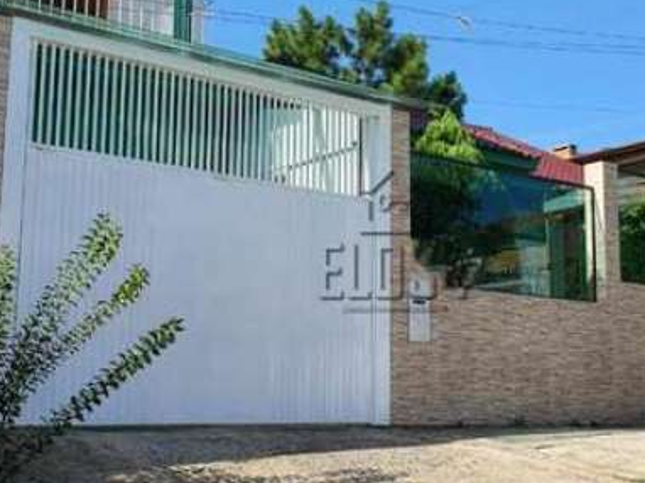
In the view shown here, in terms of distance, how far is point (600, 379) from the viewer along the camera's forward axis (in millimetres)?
13896

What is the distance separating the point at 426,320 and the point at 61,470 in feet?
17.6

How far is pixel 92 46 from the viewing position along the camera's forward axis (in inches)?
409

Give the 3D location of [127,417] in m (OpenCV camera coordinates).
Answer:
(-1.79, 1.63, 10.19)

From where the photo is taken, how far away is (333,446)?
1025cm

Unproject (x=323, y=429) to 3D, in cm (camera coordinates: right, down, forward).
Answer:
(1, 194, 1128)

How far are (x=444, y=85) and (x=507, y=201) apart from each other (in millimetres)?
10656

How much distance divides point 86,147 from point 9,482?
4070 mm

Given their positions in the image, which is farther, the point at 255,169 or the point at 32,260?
the point at 255,169

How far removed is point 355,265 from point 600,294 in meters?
3.96

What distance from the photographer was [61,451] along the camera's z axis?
850 cm

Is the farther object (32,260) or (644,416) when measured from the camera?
(644,416)

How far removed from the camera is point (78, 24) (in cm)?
1025

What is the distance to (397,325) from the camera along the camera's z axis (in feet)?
39.9

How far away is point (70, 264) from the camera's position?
8155 millimetres

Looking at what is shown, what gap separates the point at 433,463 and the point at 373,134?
4391mm

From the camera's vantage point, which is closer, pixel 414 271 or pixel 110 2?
pixel 414 271

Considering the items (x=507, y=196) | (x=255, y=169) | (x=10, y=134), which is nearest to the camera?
(x=10, y=134)

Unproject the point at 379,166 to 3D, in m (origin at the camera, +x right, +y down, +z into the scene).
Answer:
(0.65, -0.87, 12.56)

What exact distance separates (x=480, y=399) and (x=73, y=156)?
18.0 ft

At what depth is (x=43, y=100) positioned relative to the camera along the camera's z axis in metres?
10.1

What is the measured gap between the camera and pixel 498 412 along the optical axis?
1277 cm

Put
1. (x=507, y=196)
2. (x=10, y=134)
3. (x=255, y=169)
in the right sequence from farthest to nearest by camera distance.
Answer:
(x=507, y=196) → (x=255, y=169) → (x=10, y=134)
